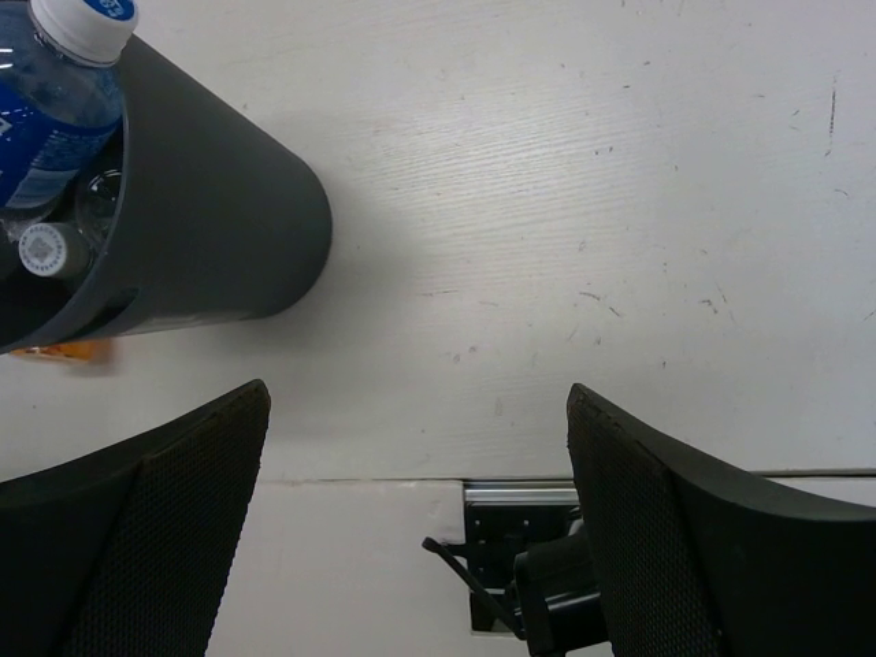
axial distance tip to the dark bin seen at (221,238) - 156 mm
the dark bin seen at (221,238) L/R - left
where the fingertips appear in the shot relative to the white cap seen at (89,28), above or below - below
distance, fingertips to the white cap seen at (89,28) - 199 mm
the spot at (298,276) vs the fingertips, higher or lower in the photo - higher
